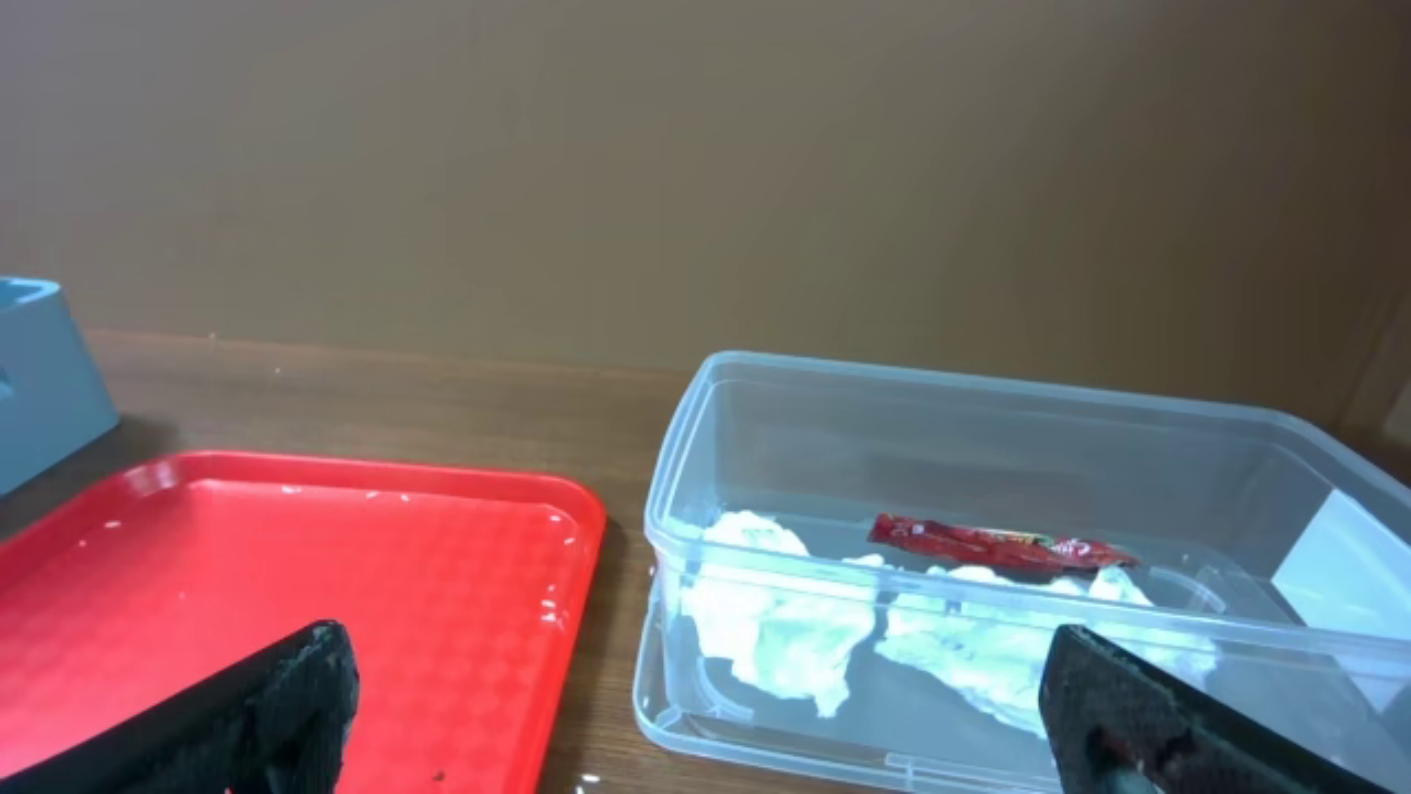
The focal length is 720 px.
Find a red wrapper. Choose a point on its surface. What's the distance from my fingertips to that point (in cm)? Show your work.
Where the fingertips would meet: at (697, 657), depth ≈ 9.5 cm
Red wrapper: at (966, 543), depth ≈ 38.8 cm
Ahead = object depth - fingertip depth = 38.8 - 9.5 = 29.3 cm
Right of the fingertips ≈ 14.6 cm
Down from the fingertips ≈ 4.6 cm
Total distance = √(ahead² + right² + down²) = √(29.3² + 14.6² + 4.6²) = 33.1 cm
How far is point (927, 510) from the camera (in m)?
0.440
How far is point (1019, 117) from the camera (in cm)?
52.1
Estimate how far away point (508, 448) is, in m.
0.501
